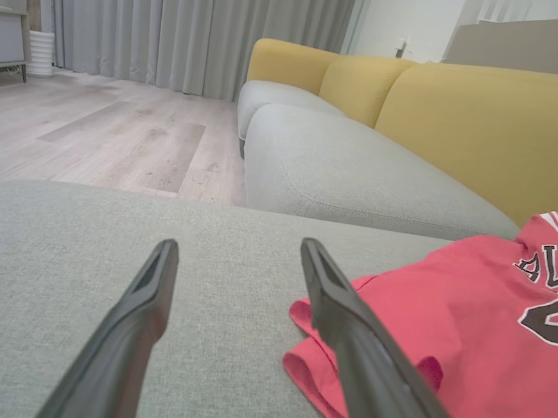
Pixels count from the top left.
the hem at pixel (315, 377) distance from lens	0.18 m
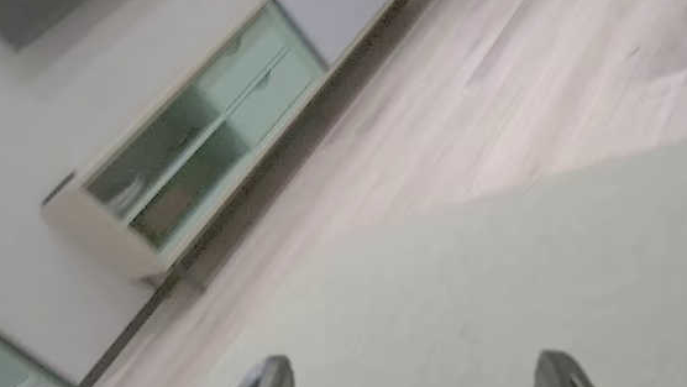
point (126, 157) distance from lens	2.16 m
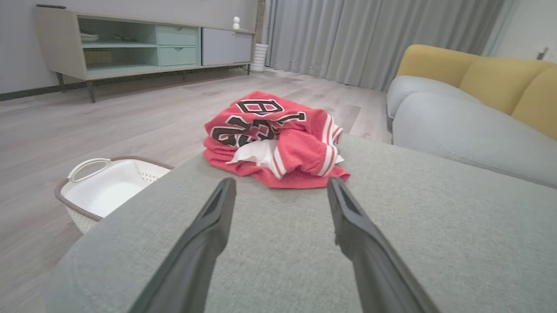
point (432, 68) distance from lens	2.40 m
